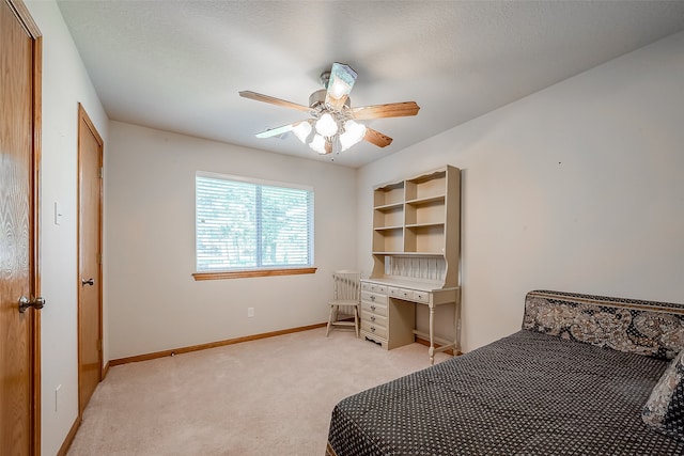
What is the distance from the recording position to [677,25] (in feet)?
5.68

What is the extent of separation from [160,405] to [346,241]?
300cm

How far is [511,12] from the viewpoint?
5.32 ft

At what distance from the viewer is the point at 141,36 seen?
71.1 inches

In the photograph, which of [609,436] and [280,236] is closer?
[609,436]

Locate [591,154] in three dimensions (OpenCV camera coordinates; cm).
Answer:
(187, -55, 219)

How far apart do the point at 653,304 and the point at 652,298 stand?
0.11 metres

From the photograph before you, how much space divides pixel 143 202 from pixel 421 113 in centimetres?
305

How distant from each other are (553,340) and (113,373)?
12.3 feet

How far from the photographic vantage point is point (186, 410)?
2158 mm

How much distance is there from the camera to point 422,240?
359 cm

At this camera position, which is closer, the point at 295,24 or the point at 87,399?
the point at 295,24

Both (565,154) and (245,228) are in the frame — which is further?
(245,228)

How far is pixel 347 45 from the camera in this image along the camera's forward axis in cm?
186

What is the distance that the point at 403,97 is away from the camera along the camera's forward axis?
254 centimetres

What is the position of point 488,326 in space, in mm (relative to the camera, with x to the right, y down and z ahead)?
(1417, 948, 2824)

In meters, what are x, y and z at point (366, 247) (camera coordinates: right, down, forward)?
(0.37, 0.29, 4.47)

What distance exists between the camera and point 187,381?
8.55ft

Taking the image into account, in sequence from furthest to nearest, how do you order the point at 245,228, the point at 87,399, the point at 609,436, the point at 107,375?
the point at 245,228
the point at 107,375
the point at 87,399
the point at 609,436

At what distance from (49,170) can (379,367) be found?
2.86m

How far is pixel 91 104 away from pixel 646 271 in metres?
4.16

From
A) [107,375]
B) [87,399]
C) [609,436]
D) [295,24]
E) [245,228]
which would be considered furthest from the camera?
[245,228]

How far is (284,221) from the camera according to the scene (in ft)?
13.5
